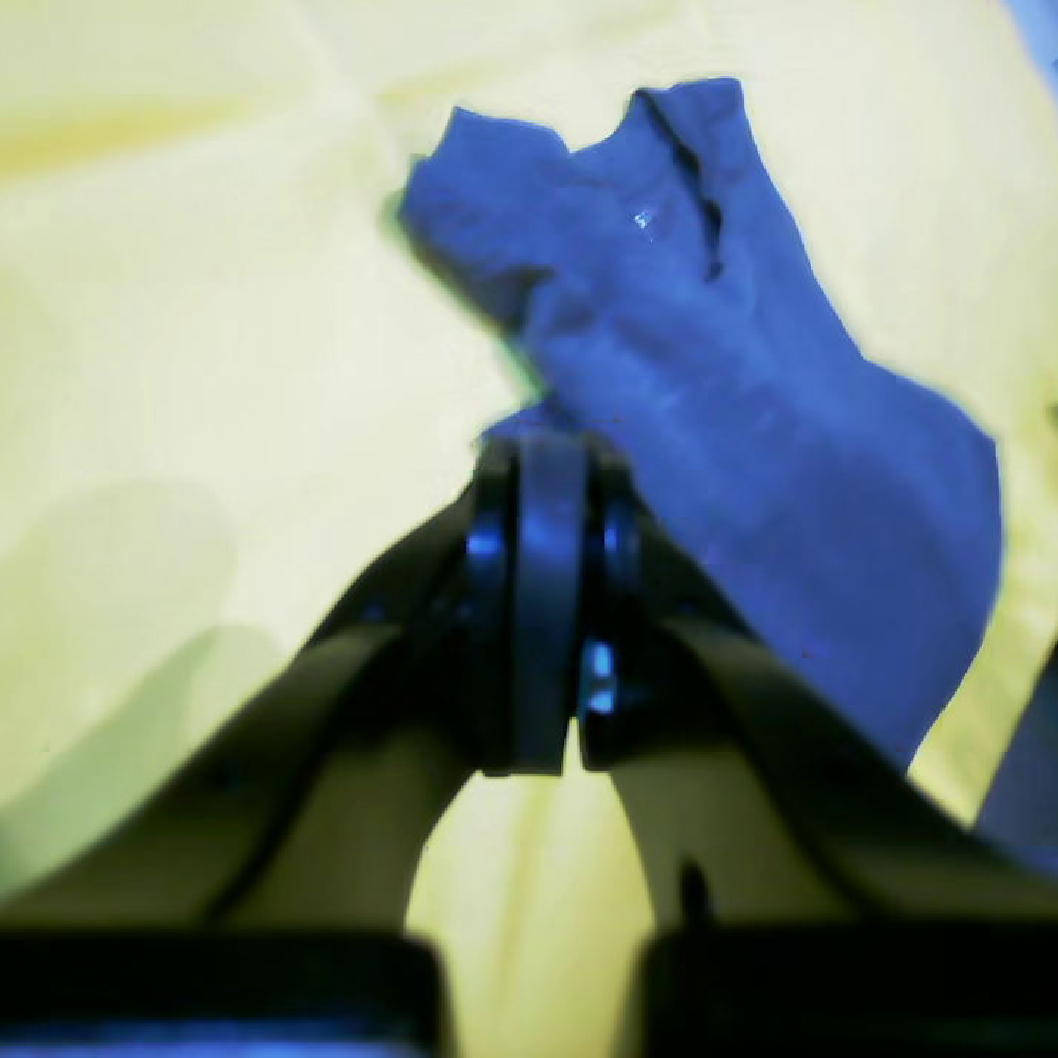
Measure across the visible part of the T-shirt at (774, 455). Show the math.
Actual size ≈ 29.7 cm
Opposite edges: (542, 127), (948, 700)
Size in the image = sqrt((948 - 542)^2 + (700 - 127)^2) = 702 px
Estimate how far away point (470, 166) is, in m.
0.26
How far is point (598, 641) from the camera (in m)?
0.10
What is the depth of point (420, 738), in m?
0.09
